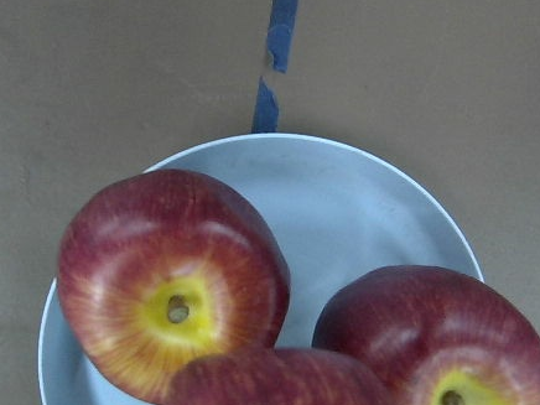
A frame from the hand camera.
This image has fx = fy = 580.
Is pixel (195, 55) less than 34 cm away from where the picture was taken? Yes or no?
Yes

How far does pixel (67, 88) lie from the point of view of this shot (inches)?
8.9 in

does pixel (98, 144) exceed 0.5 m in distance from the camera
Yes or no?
No

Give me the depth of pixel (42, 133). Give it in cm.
22.7 cm

